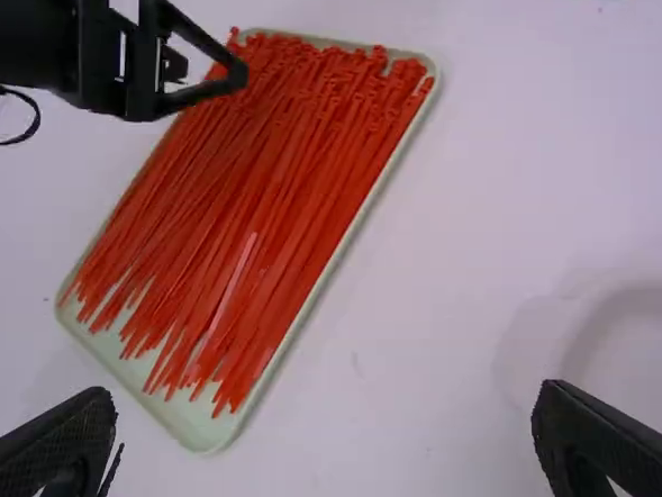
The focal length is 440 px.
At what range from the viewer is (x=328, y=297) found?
13.36 inches

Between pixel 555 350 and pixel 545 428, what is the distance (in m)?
0.159

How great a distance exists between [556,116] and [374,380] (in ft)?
0.767

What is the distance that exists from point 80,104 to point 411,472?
29.1cm

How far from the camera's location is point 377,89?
0.385 m

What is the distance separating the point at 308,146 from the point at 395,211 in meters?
0.102

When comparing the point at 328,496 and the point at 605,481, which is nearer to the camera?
the point at 605,481

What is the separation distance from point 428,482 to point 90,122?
1.839 ft

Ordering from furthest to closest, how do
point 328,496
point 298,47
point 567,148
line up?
1. point 298,47
2. point 567,148
3. point 328,496

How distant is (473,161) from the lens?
33.7 centimetres

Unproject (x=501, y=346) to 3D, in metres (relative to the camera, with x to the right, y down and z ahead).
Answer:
(0.093, 0.054, 0.242)

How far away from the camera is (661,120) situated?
0.974 feet

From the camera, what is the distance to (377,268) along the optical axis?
333 millimetres

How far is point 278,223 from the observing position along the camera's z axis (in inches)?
14.61

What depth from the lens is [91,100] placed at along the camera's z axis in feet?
0.778

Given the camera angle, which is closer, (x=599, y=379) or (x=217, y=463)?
(x=599, y=379)

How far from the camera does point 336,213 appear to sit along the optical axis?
1.166 ft

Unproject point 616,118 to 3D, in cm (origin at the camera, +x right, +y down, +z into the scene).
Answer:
(20.0, -9.1, 30.9)

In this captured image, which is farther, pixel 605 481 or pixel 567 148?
pixel 567 148

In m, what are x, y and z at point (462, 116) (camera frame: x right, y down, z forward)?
(0.106, -0.107, 0.356)

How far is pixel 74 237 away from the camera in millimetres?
482

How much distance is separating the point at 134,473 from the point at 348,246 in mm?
248

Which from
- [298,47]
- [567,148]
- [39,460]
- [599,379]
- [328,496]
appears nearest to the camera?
[39,460]
